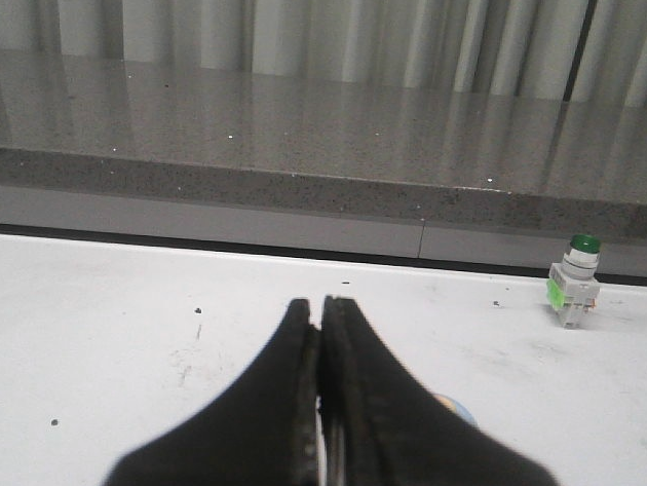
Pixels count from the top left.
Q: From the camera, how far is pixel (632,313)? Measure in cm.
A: 49.3 centimeters
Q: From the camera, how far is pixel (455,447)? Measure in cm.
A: 6.5 centimeters
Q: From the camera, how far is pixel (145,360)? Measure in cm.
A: 38.0 centimeters
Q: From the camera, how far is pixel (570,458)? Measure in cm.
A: 33.0 centimeters
